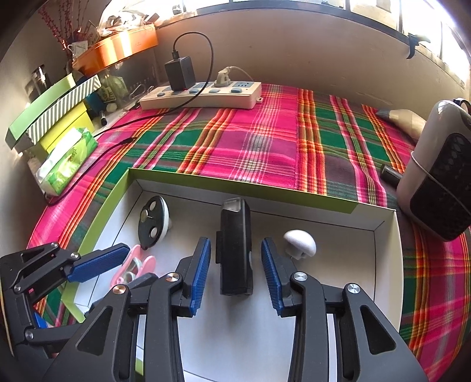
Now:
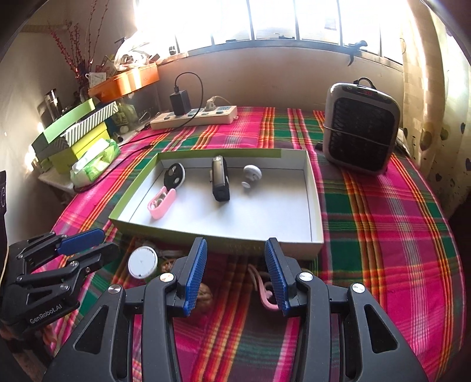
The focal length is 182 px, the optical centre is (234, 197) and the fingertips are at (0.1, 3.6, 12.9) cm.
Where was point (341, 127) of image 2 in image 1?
[441, 175]
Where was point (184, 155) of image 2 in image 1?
[170, 176]
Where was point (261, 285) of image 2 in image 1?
out of view
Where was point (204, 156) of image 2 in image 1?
[207, 188]
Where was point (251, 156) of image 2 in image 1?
[296, 202]
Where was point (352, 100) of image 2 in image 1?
[467, 140]
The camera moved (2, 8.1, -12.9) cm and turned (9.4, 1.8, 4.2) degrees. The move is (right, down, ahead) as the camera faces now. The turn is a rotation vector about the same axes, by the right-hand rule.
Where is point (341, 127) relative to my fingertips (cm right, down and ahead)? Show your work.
Same point in image 1: (441, 175)
Lens distortion: too large to triangulate
Depth by eye: about 20.9 cm
Right of the camera: about 15.1 cm
Down from the camera: about -9.9 cm
From the fingertips = (right, down, depth) - fingertips = (15.1, -9.9, 20.9) - (0.1, 3.6, 12.9) = (15.0, -13.5, 8.0) cm
Is that point where the fingertips would close? no
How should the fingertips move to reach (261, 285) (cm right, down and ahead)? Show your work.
Same point in image 1: out of view, so can't triangulate
Depth by eye: about 13.7 cm
Right of the camera: about 2.3 cm
Down from the camera: about 7.3 cm
From the fingertips = (right, down, depth) - fingertips = (2.3, 7.3, 13.7) - (0.1, 3.6, 12.9) = (2.2, 3.7, 0.8) cm
Is that point where the fingertips would close? no
